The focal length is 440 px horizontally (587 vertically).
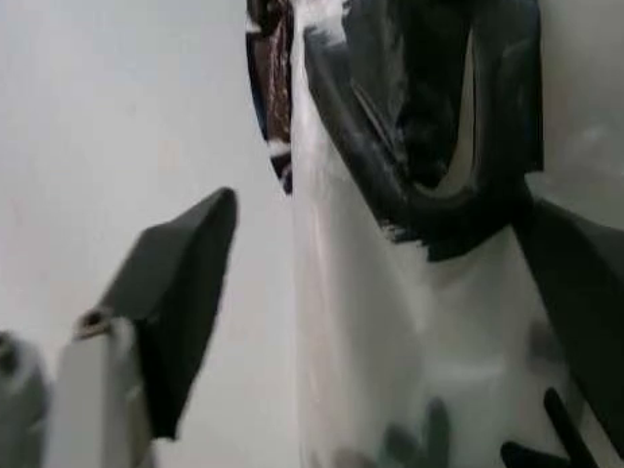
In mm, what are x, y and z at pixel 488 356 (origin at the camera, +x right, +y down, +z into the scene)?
(51, 27, 126)

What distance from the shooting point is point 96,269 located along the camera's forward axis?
280mm

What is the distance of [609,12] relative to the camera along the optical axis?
0.307 feet

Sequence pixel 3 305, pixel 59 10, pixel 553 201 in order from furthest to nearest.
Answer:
pixel 3 305, pixel 59 10, pixel 553 201

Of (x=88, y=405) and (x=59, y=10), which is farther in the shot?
(x=59, y=10)

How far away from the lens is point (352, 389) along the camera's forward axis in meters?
0.14

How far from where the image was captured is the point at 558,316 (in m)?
0.10

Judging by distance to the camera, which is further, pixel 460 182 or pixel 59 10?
pixel 59 10

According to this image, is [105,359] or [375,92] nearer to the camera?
[105,359]

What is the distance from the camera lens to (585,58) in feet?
0.32

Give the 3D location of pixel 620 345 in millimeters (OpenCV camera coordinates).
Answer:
(62, 17, 87)

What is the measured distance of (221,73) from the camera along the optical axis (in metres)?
0.18

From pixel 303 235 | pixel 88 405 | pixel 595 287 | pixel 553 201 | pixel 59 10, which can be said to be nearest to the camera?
pixel 88 405

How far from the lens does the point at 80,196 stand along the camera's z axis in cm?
26.2

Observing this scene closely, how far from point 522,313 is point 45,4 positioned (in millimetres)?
241

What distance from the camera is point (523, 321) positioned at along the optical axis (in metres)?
0.12

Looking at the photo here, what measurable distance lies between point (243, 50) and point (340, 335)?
0.09 meters

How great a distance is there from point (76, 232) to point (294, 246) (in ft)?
0.55

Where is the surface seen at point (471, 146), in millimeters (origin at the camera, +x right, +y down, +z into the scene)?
(40, -16, 107)

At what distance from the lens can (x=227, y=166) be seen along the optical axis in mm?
193

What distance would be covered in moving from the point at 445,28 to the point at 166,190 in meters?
0.16

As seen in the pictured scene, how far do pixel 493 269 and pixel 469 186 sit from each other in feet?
0.08

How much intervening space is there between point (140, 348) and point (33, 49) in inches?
8.43
